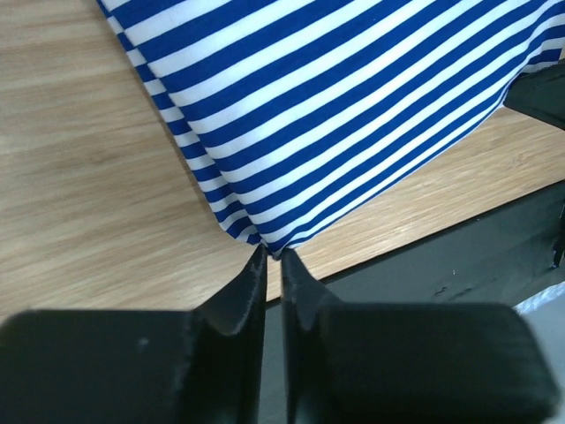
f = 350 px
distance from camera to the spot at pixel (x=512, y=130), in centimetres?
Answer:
20.3 centimeters
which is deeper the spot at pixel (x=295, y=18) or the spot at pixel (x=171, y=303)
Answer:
the spot at pixel (x=171, y=303)
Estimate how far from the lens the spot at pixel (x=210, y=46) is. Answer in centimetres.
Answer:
10.0 centimeters
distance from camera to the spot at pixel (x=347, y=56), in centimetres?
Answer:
11.7 centimeters
